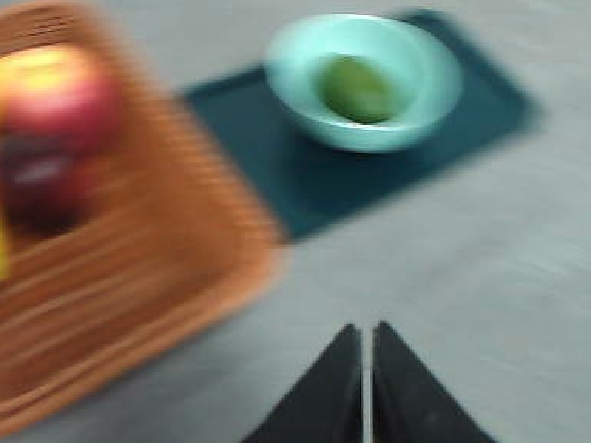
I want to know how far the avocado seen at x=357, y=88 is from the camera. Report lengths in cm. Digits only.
49.5
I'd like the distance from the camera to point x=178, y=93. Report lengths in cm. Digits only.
55.6
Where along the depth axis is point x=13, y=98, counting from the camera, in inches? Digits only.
17.8
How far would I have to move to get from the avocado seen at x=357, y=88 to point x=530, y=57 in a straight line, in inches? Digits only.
7.7
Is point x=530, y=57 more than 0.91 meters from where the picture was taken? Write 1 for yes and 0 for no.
0
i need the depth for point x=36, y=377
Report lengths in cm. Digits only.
41.7
